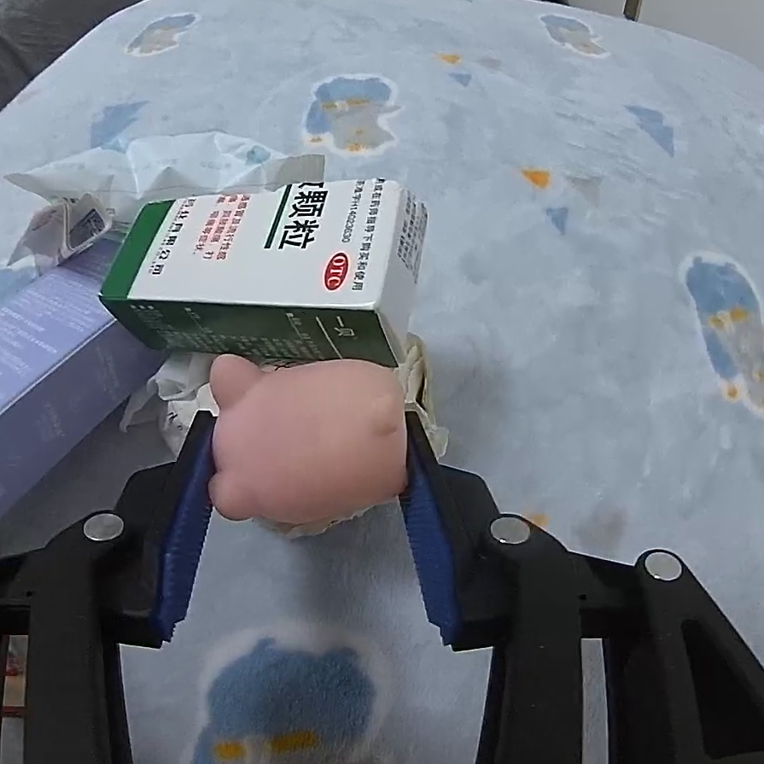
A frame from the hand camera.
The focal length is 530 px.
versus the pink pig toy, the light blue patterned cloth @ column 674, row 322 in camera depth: farther
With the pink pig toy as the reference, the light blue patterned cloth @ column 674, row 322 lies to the right in the picture.
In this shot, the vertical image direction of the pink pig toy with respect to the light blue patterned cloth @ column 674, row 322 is down.
